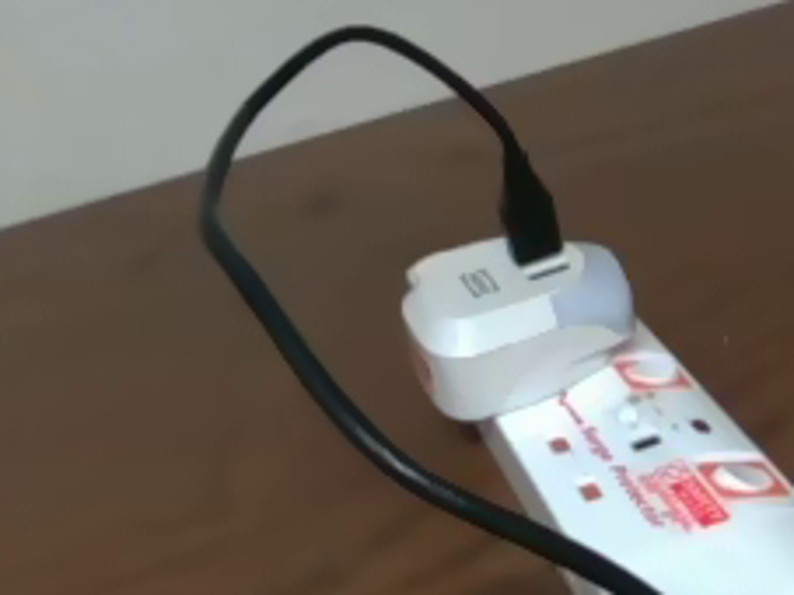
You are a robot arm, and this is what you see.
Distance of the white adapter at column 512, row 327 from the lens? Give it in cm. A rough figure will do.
34 centimetres
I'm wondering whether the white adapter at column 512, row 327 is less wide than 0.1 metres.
yes
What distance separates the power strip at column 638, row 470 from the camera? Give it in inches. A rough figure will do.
12 inches
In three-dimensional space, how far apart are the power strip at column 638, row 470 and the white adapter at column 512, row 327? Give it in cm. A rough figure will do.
5 centimetres
